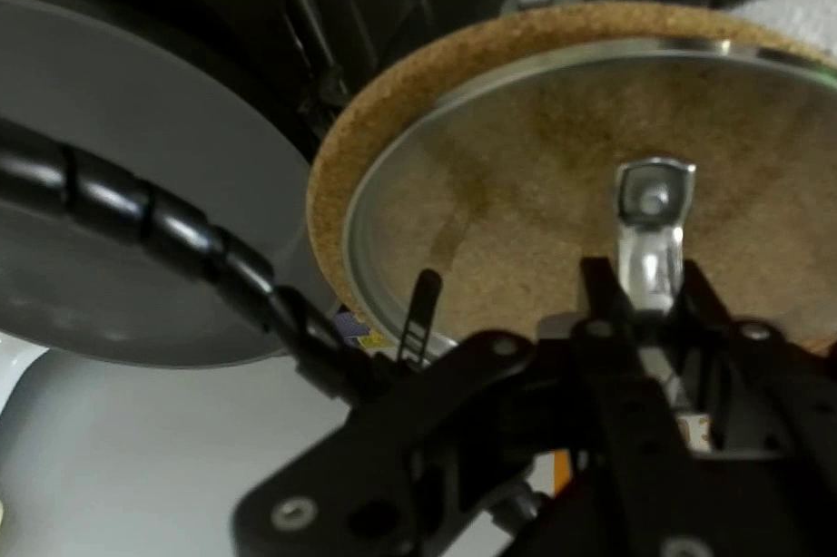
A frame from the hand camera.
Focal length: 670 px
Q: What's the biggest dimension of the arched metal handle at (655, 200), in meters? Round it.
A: about 0.04 meters
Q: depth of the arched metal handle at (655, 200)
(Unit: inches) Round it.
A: about 6 inches
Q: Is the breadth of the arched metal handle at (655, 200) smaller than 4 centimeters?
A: yes
